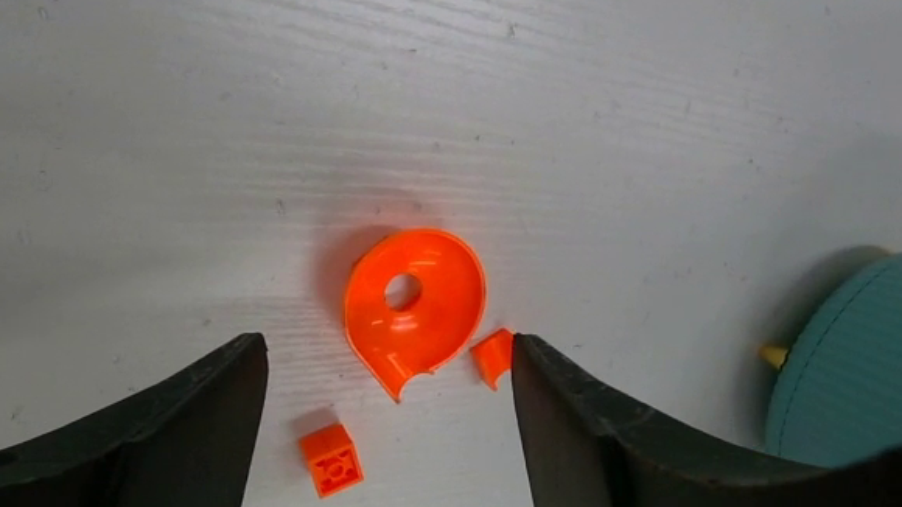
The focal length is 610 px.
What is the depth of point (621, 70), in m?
0.208
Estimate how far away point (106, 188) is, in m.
0.158
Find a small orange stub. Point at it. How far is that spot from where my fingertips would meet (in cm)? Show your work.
Where the fingertips would meet: pixel (384, 347), depth ~ 14.9 cm
Small orange stub: pixel (330, 451), depth ~ 19.5 cm
Ahead = object depth - fingertip depth = 19.5 - 14.9 = 4.6 cm
Right of the fingertips ~ -1.9 cm
Down from the fingertips ~ 3.8 cm
Total distance = sqrt(ahead**2 + right**2 + down**2) = sqrt(4.6**2 + (-1.9)**2 + 3.8**2) = 6.3 cm
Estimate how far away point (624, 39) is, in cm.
20.4
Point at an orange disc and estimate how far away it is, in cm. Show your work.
Pixel: (402, 341)
Edge pixels: (354, 349), (473, 253)
Apparent span = sqrt((473 - 354)**2 + (349 - 253)**2) = 153 px
Physical span ~ 4.6 cm
Depth = focal length * physical span / apparent span = 610 * 4.6 / 153 = 18.3 cm
